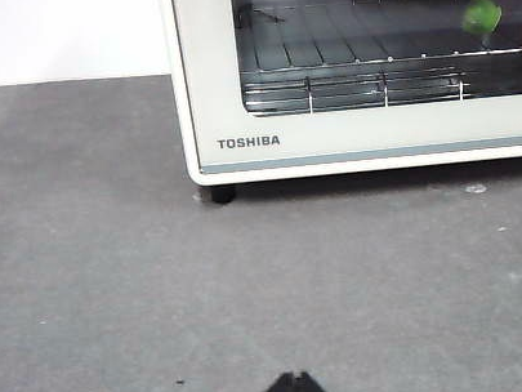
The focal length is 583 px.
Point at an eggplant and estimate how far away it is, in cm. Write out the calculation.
Position in the image: (480, 14)
Edges: (465, 11), (499, 22)
Size in the image = √((499 - 465)² + (22 - 11)²) = 36 px
True size ≈ 2.3 cm
Depth = focal length · true size / size in the image = 583 · 2.3 / 36 = 37.2 cm
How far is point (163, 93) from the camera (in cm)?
65.6
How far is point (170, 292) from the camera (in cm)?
34.9
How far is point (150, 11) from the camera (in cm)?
68.8
